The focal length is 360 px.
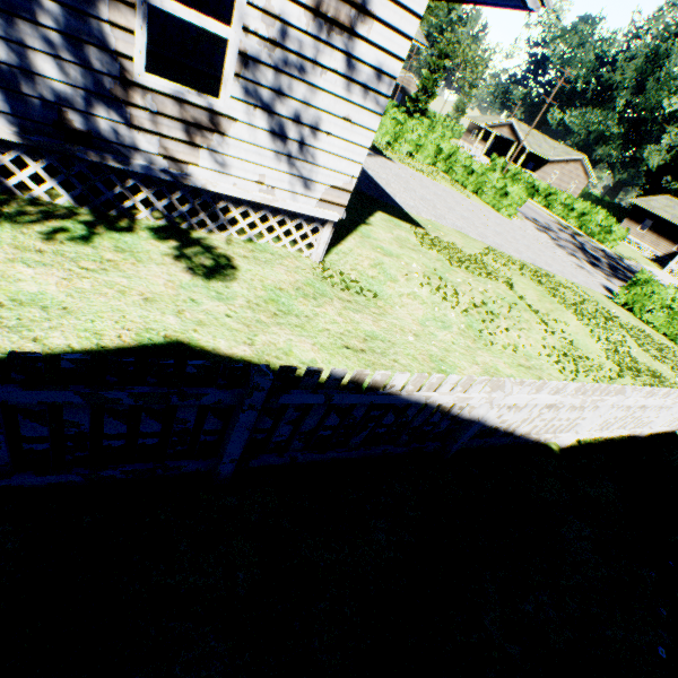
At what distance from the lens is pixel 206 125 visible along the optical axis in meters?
4.65

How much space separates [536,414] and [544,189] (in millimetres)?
45753

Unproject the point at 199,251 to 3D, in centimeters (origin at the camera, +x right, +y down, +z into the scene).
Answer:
(-200, -126, 521)

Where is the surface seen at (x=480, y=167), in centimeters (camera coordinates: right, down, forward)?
(1081, -1306, 2726)

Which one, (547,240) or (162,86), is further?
(547,240)

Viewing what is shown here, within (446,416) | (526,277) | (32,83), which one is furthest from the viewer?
(526,277)

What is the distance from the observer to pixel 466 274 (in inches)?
339

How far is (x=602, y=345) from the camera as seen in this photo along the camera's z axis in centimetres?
954

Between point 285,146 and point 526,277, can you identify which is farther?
point 526,277

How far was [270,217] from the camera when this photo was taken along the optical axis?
587 cm

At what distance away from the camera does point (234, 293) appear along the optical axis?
4.86 metres

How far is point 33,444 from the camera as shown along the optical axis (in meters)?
2.10

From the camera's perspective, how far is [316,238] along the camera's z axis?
6527 mm

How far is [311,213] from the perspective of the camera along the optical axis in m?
5.81

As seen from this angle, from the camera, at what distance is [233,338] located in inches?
167

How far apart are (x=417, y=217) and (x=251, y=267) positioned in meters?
7.50

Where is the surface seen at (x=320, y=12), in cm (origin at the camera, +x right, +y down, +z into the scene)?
(-22, -385, 423)

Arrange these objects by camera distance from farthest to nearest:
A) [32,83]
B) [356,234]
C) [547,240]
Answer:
1. [547,240]
2. [356,234]
3. [32,83]

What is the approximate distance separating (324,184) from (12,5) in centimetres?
373

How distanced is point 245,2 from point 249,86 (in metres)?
0.78

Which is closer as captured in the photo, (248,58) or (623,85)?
(248,58)

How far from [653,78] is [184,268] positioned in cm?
9520

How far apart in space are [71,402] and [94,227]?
3739 millimetres
